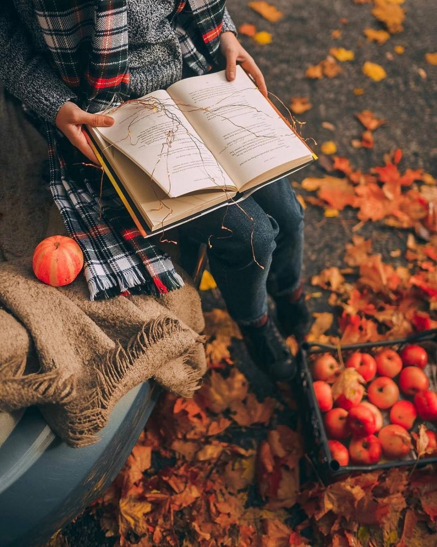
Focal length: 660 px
depth to the book page at (x=164, y=145):
105.1 cm
depth reading for the denim jeans at (x=253, y=247):
115.1 cm
depth at the small orange pumpkin:
105.9 cm
closest between the black boot at (x=270, y=350) and the open book:
the open book
farther of point (x=232, y=405) and point (x=362, y=218):
point (x=362, y=218)
